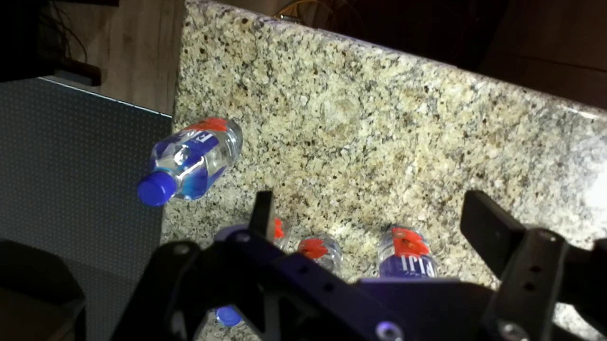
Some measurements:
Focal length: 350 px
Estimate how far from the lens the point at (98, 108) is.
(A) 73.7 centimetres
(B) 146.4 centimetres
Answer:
(B) 146.4 centimetres
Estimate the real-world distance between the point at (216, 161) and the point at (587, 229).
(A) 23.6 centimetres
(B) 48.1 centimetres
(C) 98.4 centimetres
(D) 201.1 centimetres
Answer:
(B) 48.1 centimetres
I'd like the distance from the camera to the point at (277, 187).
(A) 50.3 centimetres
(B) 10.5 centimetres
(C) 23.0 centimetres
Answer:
(A) 50.3 centimetres
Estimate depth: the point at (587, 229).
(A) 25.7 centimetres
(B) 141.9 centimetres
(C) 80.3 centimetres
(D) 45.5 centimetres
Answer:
(D) 45.5 centimetres
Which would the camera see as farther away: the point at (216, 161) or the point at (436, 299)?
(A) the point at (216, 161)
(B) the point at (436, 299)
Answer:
(A) the point at (216, 161)
